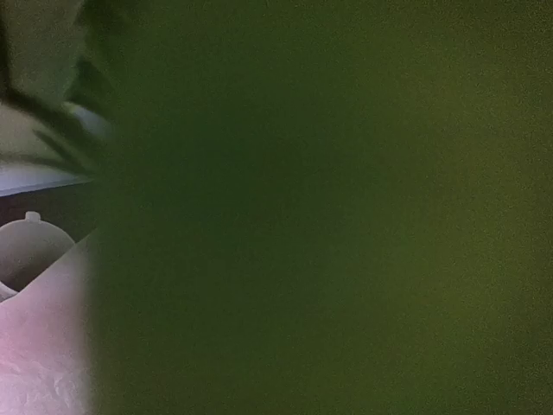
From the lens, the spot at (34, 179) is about 0.408 m away.
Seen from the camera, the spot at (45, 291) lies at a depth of 0.165 m.
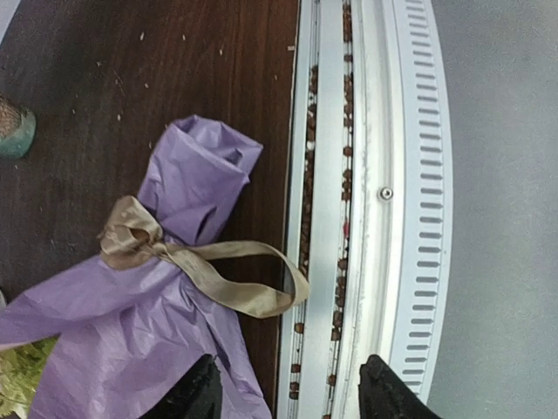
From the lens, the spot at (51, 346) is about 0.145 m away.
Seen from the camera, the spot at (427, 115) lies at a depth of 0.207 m.
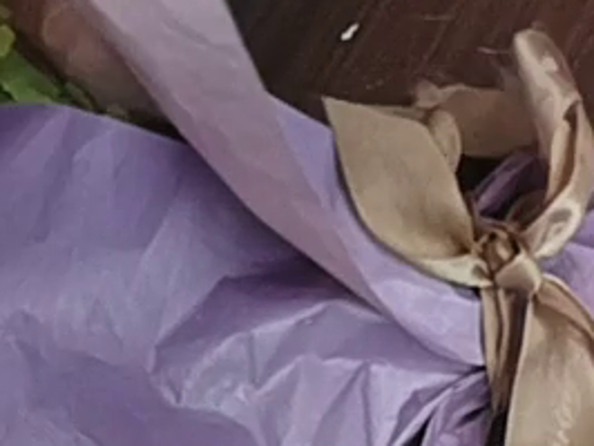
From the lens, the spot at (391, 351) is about 0.182 m away.
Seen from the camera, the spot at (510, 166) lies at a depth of 0.196 m.
